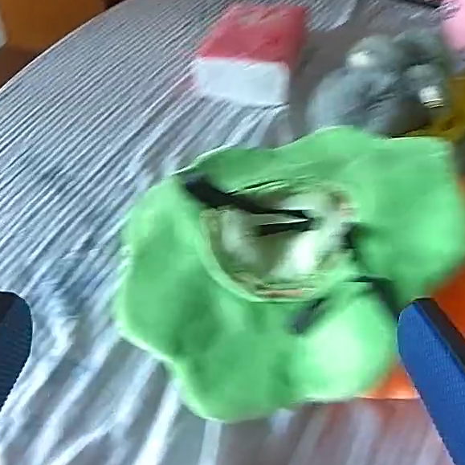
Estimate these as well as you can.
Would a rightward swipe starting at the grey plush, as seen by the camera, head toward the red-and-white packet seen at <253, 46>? no
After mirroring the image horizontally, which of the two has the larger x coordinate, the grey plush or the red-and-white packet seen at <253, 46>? the red-and-white packet
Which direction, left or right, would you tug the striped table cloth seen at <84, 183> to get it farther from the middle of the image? left
